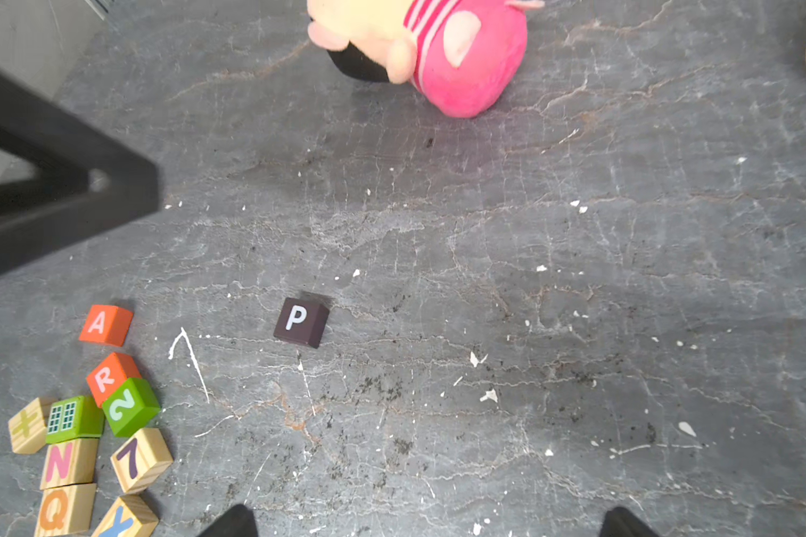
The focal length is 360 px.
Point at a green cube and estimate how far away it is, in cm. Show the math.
Location: (131, 406)
Edges: (115, 391), (146, 424)
Span in the image = sqrt((146 - 115)^2 + (424 - 391)^2) = 45 px
True span ≈ 3.3 cm
Depth = focal length * true span / span in the image = 360 * 3.3 / 45 = 26.4 cm
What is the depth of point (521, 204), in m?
0.27
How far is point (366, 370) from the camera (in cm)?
25.3
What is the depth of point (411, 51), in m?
0.26
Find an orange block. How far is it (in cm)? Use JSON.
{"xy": [106, 324], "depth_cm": 29.4}
